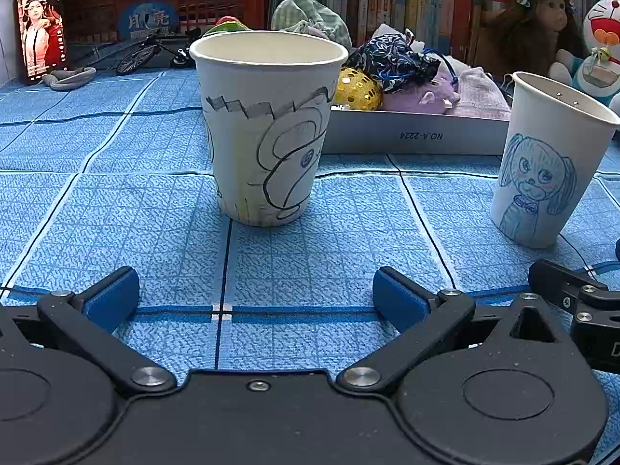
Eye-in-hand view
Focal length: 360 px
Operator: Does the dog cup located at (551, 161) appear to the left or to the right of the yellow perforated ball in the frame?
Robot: right
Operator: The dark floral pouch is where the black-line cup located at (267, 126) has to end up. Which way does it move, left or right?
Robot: right
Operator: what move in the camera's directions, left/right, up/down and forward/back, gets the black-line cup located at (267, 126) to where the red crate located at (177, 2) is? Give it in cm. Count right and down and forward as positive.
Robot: -13, -26, 35
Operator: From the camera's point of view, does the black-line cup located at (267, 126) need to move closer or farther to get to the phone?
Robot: farther
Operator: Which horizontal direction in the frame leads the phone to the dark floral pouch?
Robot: right
